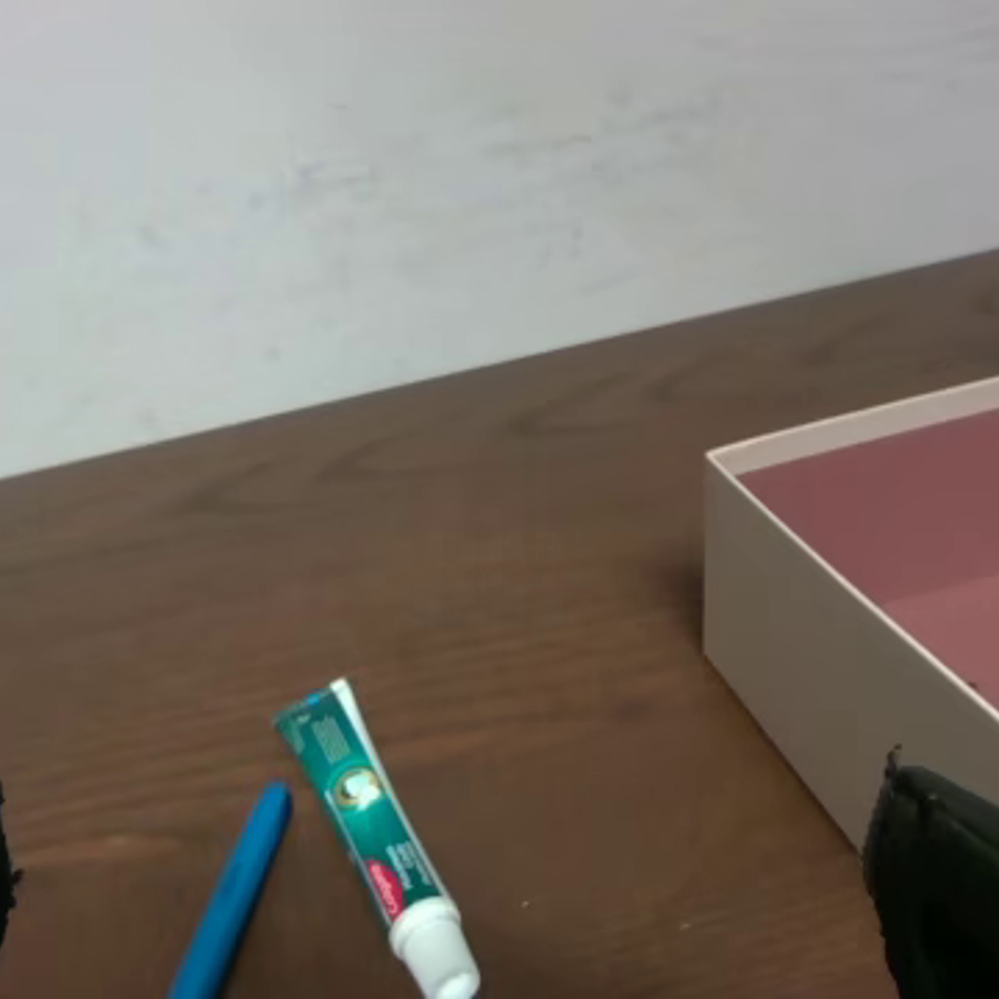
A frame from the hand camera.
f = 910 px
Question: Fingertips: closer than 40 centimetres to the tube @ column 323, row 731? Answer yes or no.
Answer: yes

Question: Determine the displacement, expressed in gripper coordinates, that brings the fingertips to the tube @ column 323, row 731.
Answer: left by 3.5 centimetres, down by 15.0 centimetres, forward by 19.0 centimetres

